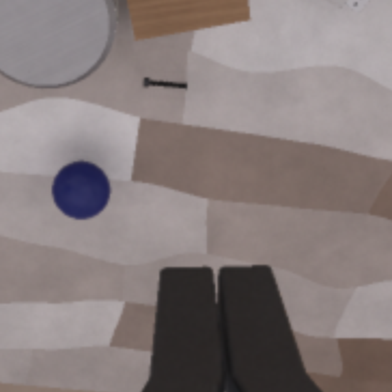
Weighing the ball at column 81, row 190 against the can at column 42, row 9 for camera distance, the nearer is the can.
From where the picture was taken, the block at column 188, row 0 is about 416 millimeters away.
The distance from the camera to the spot at column 237, row 82 is 470 millimeters.
